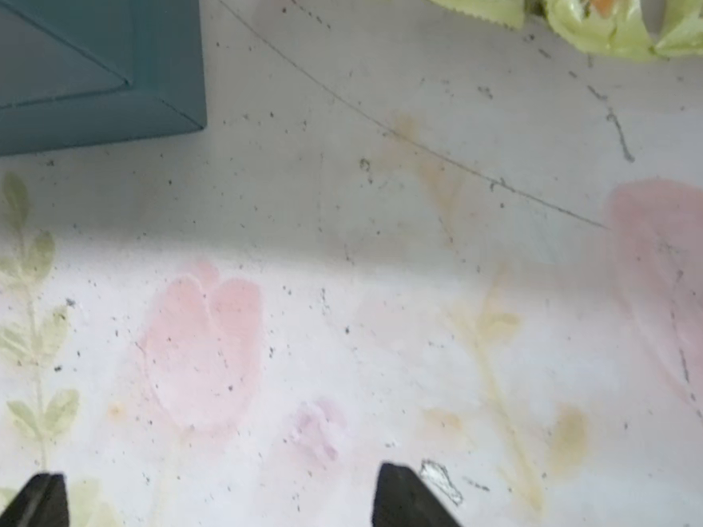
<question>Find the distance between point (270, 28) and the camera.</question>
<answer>The camera is 218 mm from point (270, 28).</answer>
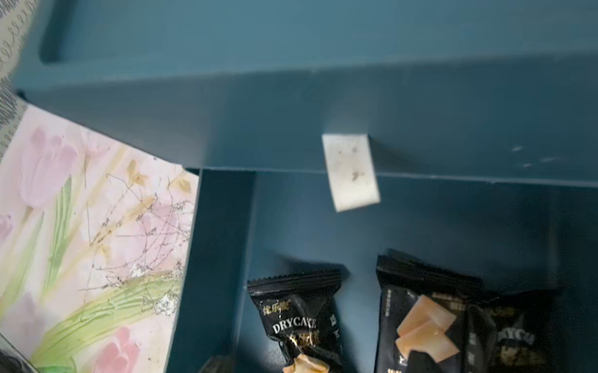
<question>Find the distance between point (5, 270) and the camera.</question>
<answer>The camera is 424 mm from point (5, 270).</answer>
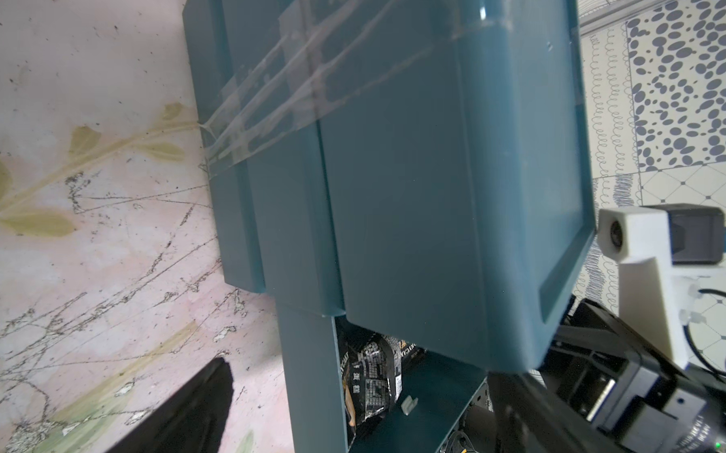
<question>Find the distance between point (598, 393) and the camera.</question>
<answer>The camera is 161 mm from point (598, 393).</answer>
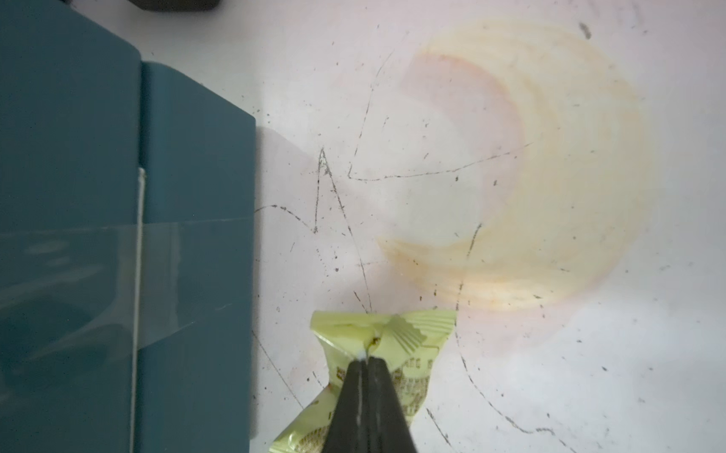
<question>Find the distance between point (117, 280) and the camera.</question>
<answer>The camera is 103 mm from point (117, 280).</answer>
